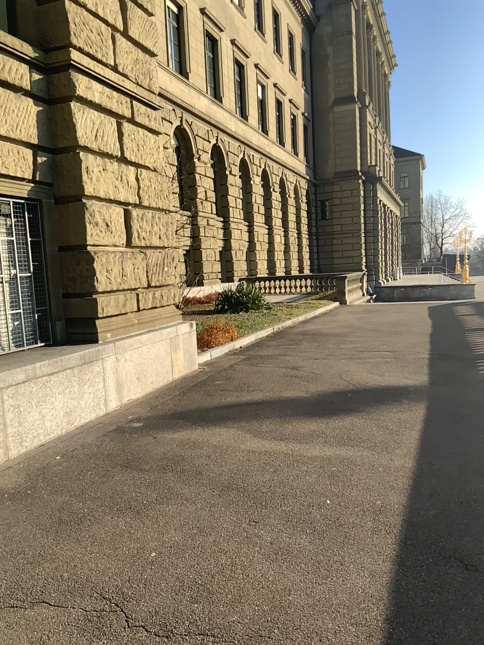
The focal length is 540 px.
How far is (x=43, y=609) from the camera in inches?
94.6

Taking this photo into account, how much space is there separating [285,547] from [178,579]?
0.61m

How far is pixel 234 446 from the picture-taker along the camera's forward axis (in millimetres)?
4371

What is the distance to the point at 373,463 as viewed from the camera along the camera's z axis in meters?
3.99

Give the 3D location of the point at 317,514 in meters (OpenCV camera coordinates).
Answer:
(0.46, 1.20, 3.25)

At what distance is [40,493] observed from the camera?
11.7 ft

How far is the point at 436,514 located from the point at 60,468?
2.62 m

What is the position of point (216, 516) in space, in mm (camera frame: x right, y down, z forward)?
(-145, 1211, 3227)

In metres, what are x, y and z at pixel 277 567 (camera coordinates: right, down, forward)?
(0.18, 1.27, 2.70)

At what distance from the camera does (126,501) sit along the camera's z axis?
343 cm

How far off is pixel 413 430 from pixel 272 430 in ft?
4.02

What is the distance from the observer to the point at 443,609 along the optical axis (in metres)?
2.37

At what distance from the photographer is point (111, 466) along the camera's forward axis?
4004 mm

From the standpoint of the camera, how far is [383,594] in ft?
8.12

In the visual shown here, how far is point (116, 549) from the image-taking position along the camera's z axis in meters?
2.88
